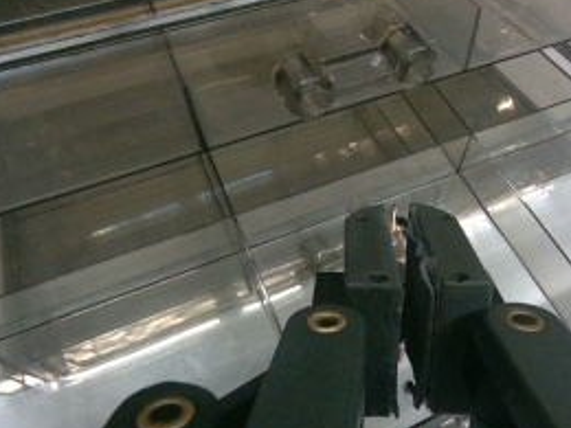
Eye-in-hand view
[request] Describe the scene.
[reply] A dark two-fingered gripper with brass-coloured rings at its joints reaches in from the bottom of the view. Beyond it are see-through plastic panels and compartments with dark edges and shiny reflections. A clear, dumbbell-shaped piece stands out near the top.
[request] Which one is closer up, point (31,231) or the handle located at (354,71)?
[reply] the handle located at (354,71)
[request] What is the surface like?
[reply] Clear, shiny plastic panels
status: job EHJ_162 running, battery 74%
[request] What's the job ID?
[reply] EHJ_162
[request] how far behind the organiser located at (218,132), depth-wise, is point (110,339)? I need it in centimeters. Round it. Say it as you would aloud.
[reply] five centimetres
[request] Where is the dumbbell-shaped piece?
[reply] On a clear plastic panel
